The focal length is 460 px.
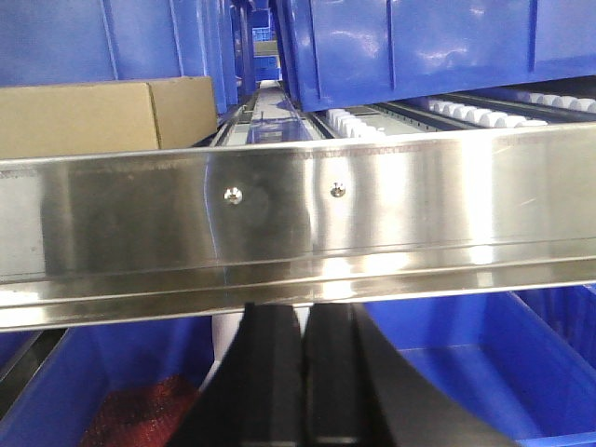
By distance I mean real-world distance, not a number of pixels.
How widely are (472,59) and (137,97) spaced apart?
0.476 metres

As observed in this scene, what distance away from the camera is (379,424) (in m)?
0.067

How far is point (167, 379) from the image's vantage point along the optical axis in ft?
2.875

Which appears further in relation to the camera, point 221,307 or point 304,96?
point 304,96

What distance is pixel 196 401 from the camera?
7.5 cm

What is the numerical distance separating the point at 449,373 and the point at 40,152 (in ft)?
2.574

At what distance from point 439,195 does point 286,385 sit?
18.4cm

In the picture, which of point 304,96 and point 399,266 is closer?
point 399,266

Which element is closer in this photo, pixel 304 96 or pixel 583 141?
pixel 583 141

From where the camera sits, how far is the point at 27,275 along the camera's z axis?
24.1 cm

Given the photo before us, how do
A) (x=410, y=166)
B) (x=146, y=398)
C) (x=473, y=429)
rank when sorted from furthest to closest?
(x=146, y=398), (x=410, y=166), (x=473, y=429)

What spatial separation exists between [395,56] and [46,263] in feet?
1.626

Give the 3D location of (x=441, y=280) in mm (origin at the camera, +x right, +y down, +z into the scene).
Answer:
(81, 41, 260)

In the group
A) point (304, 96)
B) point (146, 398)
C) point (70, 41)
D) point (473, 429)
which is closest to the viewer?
point (473, 429)

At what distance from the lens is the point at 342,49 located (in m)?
0.591

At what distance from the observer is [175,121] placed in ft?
1.146

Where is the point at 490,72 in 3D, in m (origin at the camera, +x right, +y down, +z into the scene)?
(0.259, -0.184, 0.625)

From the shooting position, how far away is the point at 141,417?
2.635ft

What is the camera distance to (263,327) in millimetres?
96

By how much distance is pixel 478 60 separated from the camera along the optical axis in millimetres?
616

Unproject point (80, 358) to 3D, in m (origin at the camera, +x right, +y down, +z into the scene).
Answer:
(-0.352, 0.243, 0.754)

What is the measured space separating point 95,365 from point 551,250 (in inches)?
30.39

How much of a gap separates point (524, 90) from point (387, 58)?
0.227 m
